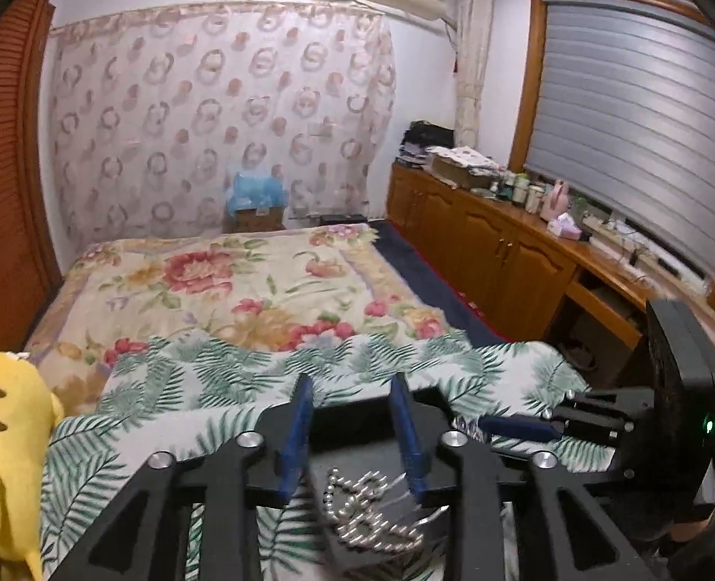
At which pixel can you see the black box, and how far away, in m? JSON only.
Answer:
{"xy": [353, 415], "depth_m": 0.232}

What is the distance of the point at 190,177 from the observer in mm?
1599

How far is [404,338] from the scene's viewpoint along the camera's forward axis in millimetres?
811

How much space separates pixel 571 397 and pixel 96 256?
4.608 feet

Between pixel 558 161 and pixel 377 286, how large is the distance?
4.658ft

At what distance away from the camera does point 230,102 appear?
1.472m

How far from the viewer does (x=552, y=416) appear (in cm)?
15.8

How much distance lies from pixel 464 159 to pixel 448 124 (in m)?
0.746

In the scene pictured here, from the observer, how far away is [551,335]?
1264 millimetres

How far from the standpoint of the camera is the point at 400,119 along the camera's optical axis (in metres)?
1.959

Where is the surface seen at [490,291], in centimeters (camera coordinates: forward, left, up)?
(150.1, -70.0, 0.1)

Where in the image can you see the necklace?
(370, 516)

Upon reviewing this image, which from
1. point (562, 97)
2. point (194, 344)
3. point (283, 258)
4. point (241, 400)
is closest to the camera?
point (241, 400)

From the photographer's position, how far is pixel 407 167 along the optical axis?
6.667 ft

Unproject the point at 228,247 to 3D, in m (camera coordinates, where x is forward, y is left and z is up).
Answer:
(1.129, 0.513, 0.174)

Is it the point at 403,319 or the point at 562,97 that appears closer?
the point at 403,319

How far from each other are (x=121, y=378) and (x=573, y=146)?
2210mm

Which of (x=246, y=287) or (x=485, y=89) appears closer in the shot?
(x=246, y=287)

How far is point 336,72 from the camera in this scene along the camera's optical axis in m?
1.608
